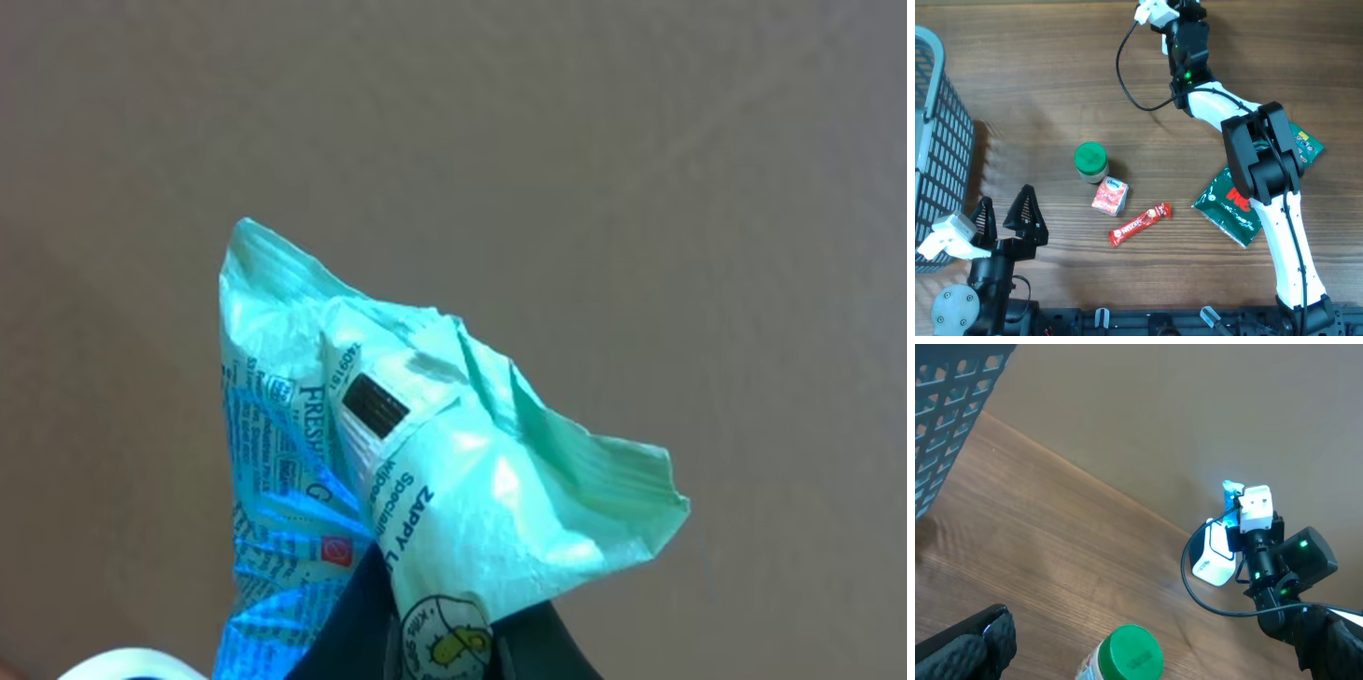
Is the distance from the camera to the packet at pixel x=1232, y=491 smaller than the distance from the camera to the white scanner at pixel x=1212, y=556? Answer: Yes
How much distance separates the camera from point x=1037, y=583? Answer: 41.3 cm
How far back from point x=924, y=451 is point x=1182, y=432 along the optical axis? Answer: 38.5 cm
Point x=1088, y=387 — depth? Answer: 59.9 cm
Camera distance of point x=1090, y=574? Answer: 47.5 cm
